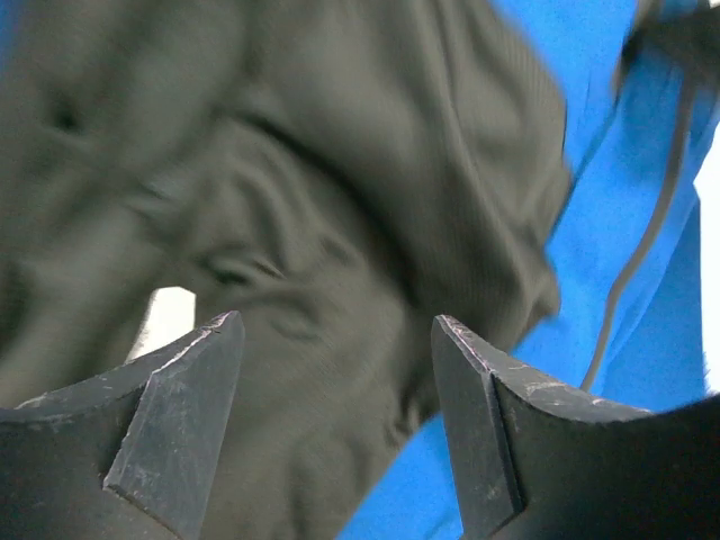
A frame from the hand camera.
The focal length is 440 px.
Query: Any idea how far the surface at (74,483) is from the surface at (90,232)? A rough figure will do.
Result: 14 centimeters
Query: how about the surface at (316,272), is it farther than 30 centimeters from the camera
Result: No
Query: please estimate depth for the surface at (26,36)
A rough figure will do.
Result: 18 centimeters
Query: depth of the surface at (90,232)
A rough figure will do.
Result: 18 centimeters
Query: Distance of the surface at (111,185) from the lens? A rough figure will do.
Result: 18 centimeters
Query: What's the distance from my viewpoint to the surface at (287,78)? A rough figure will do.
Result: 19 centimeters
